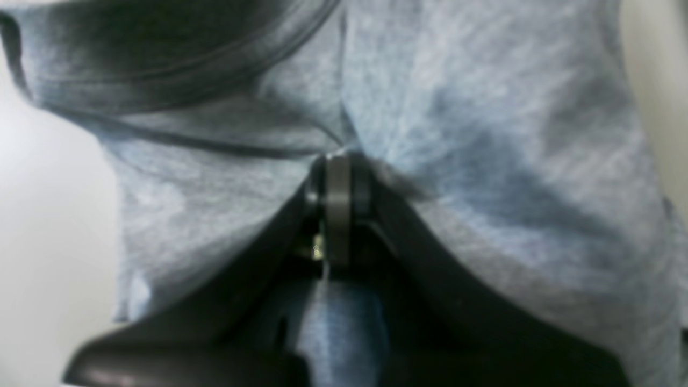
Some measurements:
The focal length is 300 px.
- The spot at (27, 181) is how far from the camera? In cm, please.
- 15.3cm
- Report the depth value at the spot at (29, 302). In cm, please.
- 17.5cm
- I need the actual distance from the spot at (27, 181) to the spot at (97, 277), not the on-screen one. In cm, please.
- 6.1cm
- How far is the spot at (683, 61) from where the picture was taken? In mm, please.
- 89mm
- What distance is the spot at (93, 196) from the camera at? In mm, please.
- 150mm
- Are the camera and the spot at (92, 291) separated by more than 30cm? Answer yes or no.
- no
